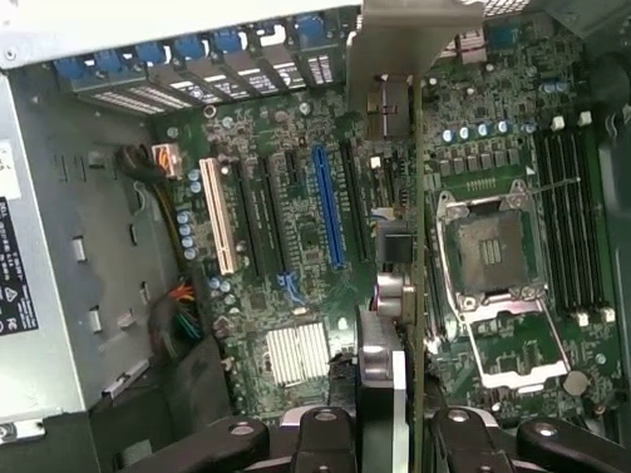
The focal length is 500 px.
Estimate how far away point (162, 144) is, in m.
0.345
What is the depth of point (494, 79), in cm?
36.5
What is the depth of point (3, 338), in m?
0.232
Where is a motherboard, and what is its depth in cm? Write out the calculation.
Position in the image: (289, 201)
Endpoints: (202, 269), (602, 208)
Size in pixels = √((602 - 202)² + (269 - 208)²) = 405 px
True size ≈ 30.7 cm
Depth = focal length × true size / size in pixels = 500 × 30.7 / 405 = 37.9 cm
